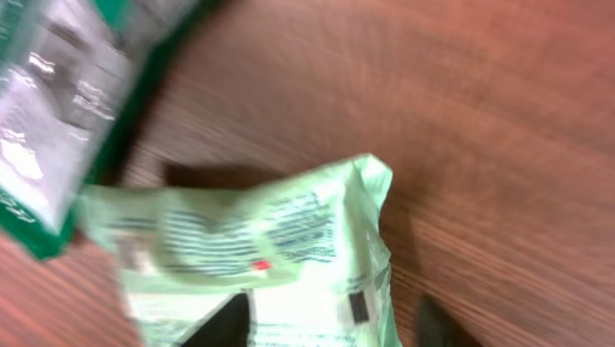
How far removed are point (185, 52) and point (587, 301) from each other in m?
0.173

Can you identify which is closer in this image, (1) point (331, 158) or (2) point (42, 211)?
(1) point (331, 158)

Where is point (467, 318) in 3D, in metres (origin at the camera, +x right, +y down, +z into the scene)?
(0.060, 0.054, 0.141)

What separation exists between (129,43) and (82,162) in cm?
5.6

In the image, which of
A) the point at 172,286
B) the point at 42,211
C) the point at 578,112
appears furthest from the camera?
the point at 42,211

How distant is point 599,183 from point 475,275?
0.050 meters

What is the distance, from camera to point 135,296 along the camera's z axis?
14.9 cm

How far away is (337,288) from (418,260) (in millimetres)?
36

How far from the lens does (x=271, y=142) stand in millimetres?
154

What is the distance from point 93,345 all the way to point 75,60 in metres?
0.152

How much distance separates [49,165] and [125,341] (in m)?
0.098

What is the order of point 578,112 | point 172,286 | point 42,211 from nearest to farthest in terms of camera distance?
1. point 578,112
2. point 172,286
3. point 42,211

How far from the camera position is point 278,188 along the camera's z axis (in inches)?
5.27

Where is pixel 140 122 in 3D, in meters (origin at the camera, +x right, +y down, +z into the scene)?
(-0.072, -0.022, 0.174)

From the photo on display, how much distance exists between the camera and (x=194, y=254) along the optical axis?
0.458 feet

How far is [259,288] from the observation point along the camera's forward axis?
0.446ft

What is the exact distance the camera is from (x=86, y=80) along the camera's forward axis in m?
0.158

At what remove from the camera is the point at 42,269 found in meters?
0.220

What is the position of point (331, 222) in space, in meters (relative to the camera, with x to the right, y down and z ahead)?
(0.008, 0.015, 0.122)

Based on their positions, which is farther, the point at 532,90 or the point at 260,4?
the point at 260,4

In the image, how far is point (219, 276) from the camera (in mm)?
139

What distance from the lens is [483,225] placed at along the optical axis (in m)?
0.132

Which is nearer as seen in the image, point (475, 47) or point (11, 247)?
point (475, 47)
